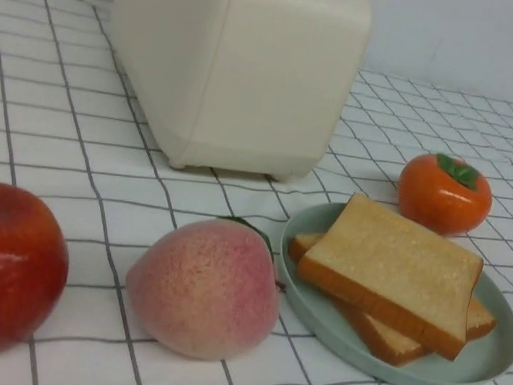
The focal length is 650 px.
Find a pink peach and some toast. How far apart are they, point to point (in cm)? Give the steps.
Pink peach: pixel (201, 289), depth ≈ 31.4 cm
Toast: pixel (381, 264), depth ≈ 44.3 cm
Gap in the image plane ≈ 9.5 cm
Depth gap = 44.3 - 31.4 = 12.9 cm
Distance = sqrt(gap in the image plane^2 + depth gap^2) = sqrt(9.5^2 + 12.9^2) = 16.0 cm
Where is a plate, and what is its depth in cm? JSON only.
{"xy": [433, 374], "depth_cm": 42.4}
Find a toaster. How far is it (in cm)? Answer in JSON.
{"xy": [240, 35], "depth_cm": 42.7}
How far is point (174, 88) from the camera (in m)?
0.465
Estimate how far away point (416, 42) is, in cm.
90.5
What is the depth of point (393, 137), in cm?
73.7
